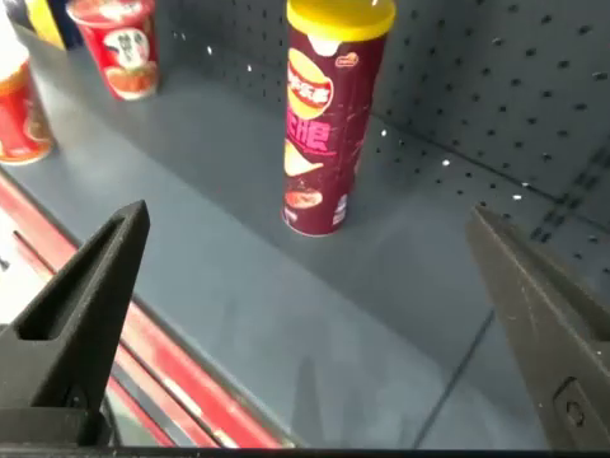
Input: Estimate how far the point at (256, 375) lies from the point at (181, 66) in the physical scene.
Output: approx. 44 centimetres
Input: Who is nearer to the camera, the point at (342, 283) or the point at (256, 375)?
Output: the point at (256, 375)
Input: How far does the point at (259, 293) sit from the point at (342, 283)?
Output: approx. 7 centimetres
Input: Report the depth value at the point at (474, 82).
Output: approx. 36 centimetres
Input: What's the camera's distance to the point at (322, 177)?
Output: approx. 34 centimetres
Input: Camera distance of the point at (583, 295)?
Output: approx. 9 centimetres
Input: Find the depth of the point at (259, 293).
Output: approx. 36 centimetres
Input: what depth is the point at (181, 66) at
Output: approx. 56 centimetres
